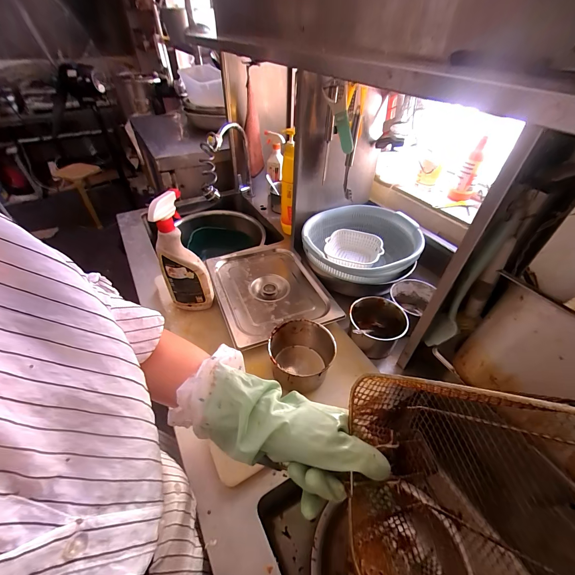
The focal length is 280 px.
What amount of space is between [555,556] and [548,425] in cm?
42.5

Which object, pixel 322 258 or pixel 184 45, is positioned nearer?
pixel 322 258

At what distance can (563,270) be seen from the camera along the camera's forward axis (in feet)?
1.990

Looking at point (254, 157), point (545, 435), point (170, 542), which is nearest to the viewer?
point (545, 435)

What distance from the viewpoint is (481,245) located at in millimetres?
415

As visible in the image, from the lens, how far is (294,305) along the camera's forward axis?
671 millimetres

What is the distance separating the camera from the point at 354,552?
0.250m

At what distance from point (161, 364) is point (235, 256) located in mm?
511

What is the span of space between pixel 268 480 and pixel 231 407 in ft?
0.853

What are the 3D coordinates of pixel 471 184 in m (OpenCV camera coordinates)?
(0.526, -0.295, 0.797)

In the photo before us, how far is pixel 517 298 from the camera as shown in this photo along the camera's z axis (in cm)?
34.3

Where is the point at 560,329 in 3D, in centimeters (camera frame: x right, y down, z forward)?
(30.2, 4.6, 30.9)

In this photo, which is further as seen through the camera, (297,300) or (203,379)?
(297,300)

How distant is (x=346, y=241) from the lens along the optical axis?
851 mm

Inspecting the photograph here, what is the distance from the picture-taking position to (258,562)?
1.258ft

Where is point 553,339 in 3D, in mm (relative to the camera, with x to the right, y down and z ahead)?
(298, 58, 313)

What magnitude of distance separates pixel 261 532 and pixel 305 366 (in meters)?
0.265

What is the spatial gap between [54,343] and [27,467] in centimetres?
7.1

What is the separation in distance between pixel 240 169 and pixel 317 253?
63.1cm

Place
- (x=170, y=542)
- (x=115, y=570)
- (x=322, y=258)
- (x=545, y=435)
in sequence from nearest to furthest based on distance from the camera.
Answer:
(x=115, y=570)
(x=545, y=435)
(x=170, y=542)
(x=322, y=258)

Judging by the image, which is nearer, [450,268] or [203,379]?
[203,379]

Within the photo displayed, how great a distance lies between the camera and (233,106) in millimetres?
1034

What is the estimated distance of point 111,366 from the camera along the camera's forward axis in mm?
206
